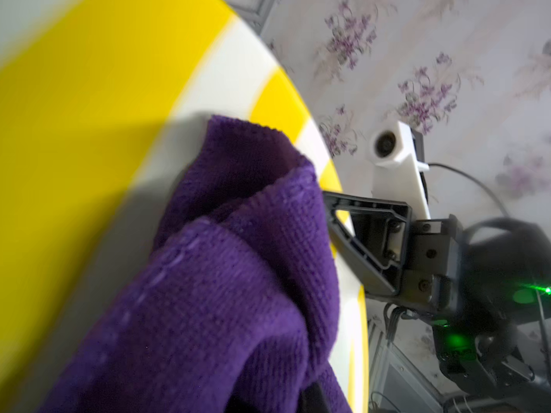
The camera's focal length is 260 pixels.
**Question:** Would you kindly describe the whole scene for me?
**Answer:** A crumpled purple cloth is in the foreground, against a surface with yellow and white stripes. On the right there is dark robotic equipment with a white part, cables and glowing green lights. Behind it is a pale wall covered in a purple floral pattern.

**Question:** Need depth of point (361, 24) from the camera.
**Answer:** ~556 millimeters.

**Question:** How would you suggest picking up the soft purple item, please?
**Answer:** Gently pinch a raised fold.

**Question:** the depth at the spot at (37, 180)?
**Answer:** ~58 millimeters.

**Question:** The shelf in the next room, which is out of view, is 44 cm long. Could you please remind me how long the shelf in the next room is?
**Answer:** The shelf in the next room is 44 cm long.

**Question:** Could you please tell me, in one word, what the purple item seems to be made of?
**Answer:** Fabric

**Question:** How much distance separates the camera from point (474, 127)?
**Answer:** ~513 millimeters.

